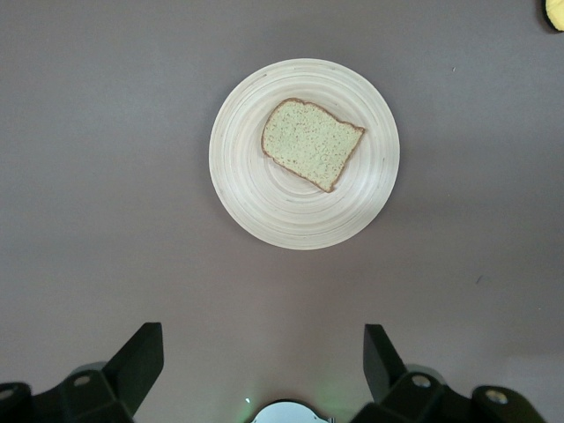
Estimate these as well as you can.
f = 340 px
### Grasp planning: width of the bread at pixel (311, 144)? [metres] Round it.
Best guess: 0.14 m.

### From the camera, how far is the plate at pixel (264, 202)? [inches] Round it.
The plate at pixel (264, 202) sits about 23 in away.

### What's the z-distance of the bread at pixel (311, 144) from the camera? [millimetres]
Somewhere near 545 mm.

